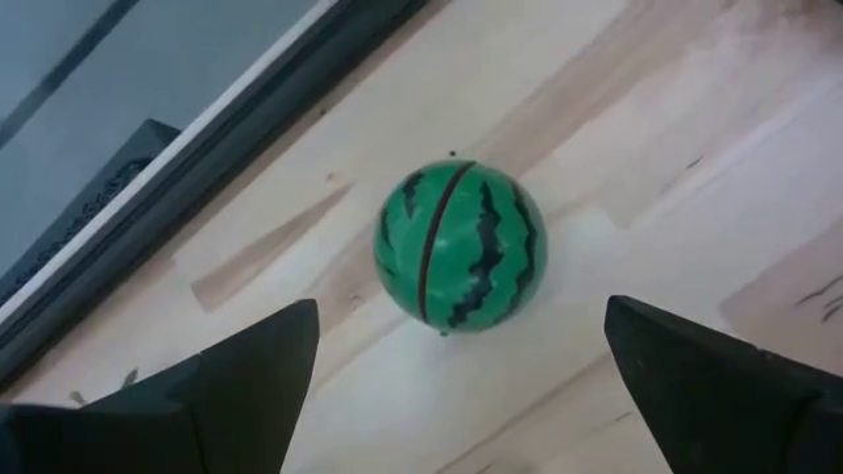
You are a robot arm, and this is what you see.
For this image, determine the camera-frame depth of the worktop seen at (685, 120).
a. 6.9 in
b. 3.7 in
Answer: a. 6.9 in
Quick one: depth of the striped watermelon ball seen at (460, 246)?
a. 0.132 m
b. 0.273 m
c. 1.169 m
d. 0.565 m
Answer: a. 0.132 m
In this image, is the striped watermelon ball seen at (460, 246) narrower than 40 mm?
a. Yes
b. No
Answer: b. No
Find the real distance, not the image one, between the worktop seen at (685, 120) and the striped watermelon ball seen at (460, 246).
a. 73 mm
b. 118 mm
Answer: b. 118 mm
